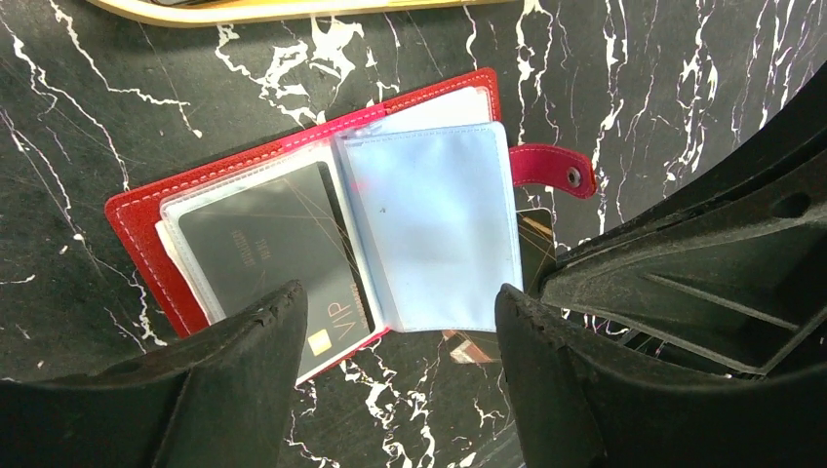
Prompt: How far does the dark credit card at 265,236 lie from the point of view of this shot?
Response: 15.0 cm

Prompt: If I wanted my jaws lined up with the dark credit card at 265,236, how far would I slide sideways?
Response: 4.8 cm left

